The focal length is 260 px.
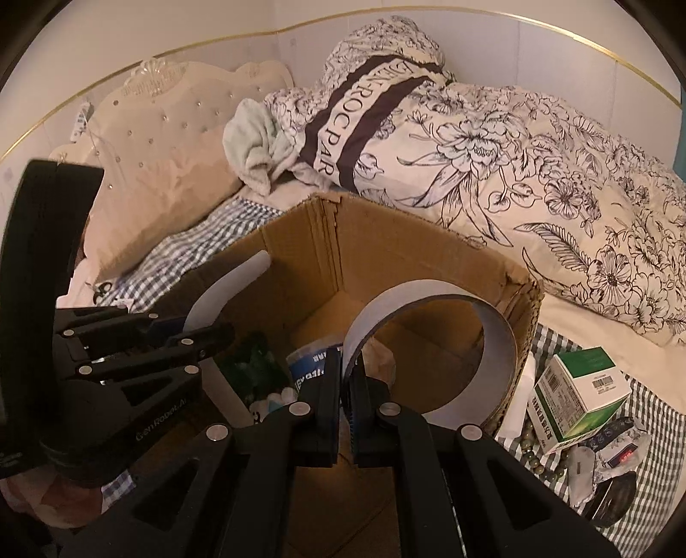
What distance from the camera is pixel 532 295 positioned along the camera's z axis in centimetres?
15.4

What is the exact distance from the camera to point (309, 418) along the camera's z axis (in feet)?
0.25

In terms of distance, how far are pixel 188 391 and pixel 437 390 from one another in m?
0.24

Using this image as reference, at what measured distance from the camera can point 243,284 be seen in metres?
0.19

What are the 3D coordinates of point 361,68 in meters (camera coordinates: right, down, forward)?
(0.035, -0.422, 0.377)

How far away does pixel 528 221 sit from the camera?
0.954 ft

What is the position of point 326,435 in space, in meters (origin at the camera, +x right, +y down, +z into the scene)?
(-0.005, 0.045, 0.074)

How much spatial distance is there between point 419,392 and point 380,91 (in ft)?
1.49

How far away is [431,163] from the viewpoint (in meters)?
0.34

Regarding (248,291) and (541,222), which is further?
(541,222)

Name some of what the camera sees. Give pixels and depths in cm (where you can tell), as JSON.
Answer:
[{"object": "strip", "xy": [496, 339], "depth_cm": 13.1}, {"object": "floral duvet", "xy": [558, 162]}, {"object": "green-and-white carton", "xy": [574, 386]}]

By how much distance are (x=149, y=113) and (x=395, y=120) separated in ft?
3.82

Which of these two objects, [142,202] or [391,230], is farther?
[142,202]

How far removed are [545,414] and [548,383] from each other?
0.03 m

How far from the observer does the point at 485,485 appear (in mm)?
45

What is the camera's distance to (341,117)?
0.38m

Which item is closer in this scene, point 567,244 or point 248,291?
point 248,291

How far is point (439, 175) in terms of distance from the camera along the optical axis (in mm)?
335
